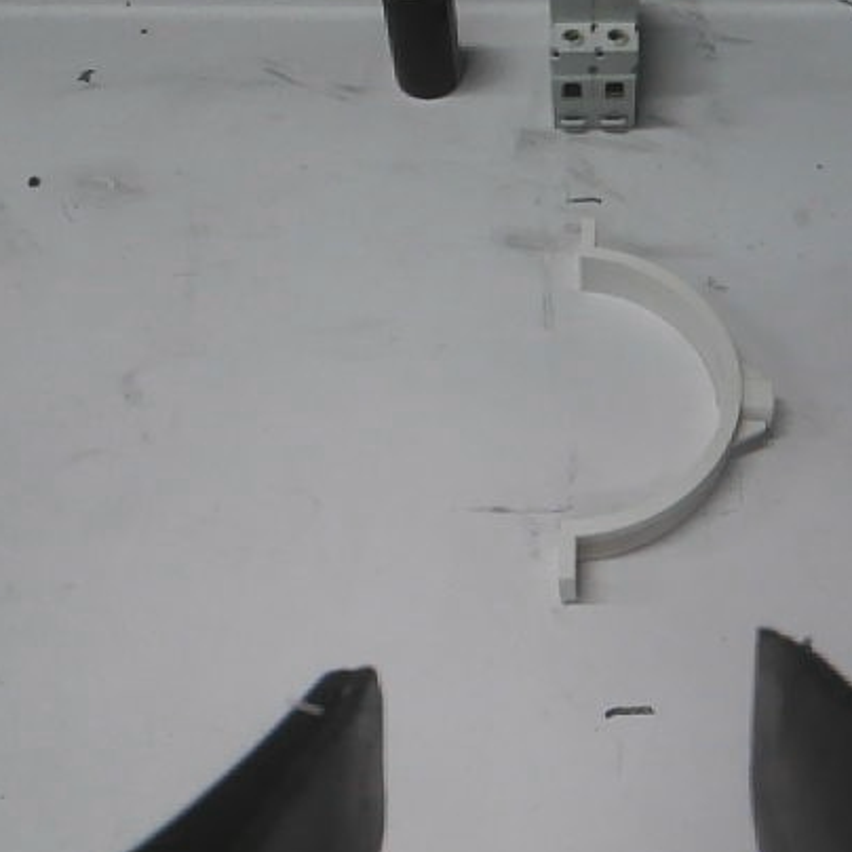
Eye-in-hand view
tool tip to the curved strip at <610, 273> along axis:
30.0cm
lateral correction for the curved strip at <610, 273>:
1.6cm right
